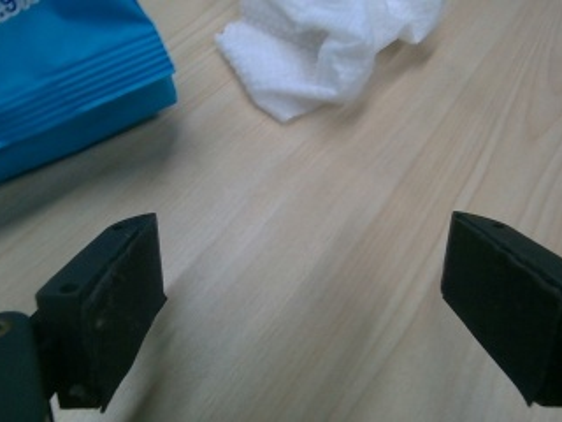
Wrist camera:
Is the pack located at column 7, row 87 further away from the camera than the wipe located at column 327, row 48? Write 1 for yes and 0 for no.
0
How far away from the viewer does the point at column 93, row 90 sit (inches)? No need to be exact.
4 in
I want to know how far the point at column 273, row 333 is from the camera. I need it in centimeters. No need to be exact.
12 cm
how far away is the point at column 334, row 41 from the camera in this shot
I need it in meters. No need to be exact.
0.16 m
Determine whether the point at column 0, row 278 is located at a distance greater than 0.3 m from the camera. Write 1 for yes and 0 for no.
0
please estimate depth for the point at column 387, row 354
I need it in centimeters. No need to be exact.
12 cm
